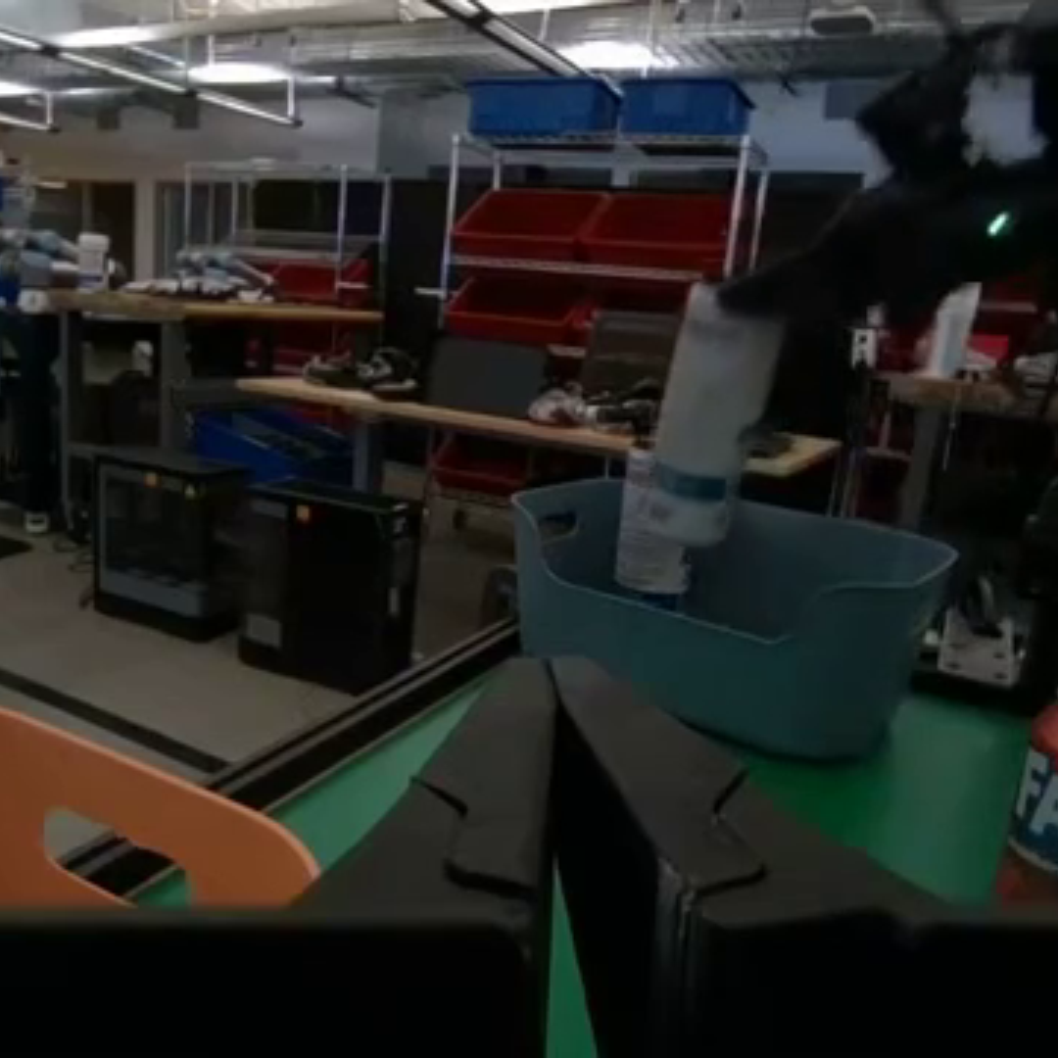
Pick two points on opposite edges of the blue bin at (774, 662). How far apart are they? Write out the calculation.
Real size ≈ 24.5 cm
Edge pixels: (519, 586), (916, 653)
Size in pixels = √((916 - 519)² + (653 - 586)²) = 403 px
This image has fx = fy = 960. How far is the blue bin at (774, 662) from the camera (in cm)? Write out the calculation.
Depth = focal length · real size / size in pixels = 960 · 24.5 / 403 = 58.4 cm
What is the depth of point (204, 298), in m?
3.499
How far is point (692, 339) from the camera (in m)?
0.546
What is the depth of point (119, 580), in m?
3.087
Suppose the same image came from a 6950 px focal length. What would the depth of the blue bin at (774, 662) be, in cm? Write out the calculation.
Depth = focal length · real size / size in pixels = 6950 · 24.5 / 403 = 422.5 cm
